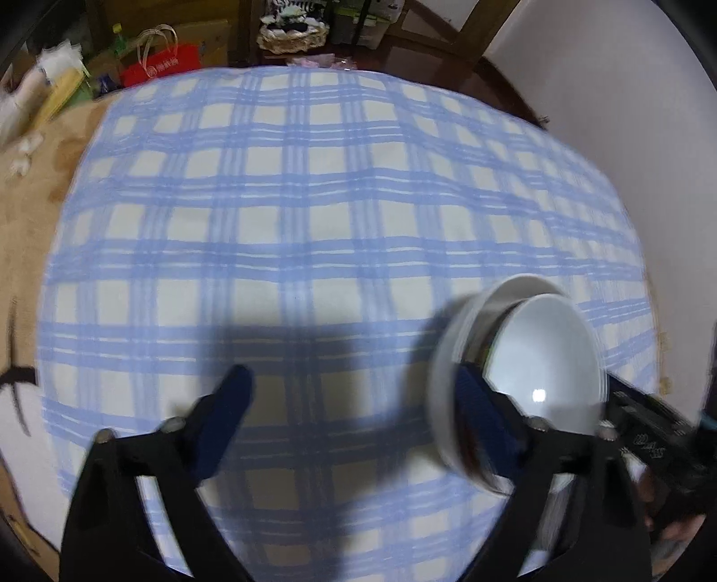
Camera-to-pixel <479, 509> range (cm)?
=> 14.7
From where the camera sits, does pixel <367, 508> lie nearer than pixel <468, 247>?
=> Yes
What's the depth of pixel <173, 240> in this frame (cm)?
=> 15.0
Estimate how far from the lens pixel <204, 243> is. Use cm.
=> 15.9
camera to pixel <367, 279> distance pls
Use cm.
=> 17.6
